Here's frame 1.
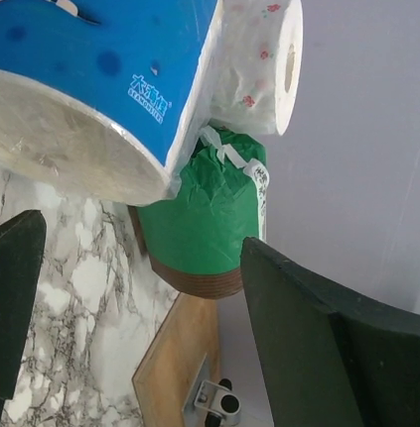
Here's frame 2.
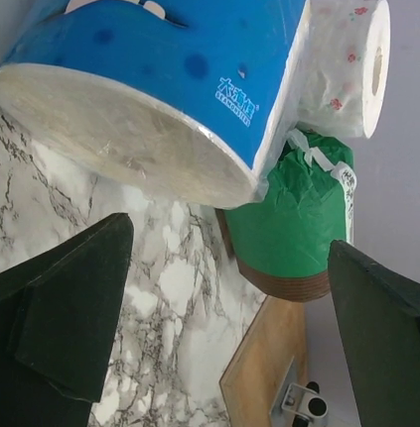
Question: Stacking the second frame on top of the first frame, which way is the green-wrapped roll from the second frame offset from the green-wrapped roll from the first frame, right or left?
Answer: right

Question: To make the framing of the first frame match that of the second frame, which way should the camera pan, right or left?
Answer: left

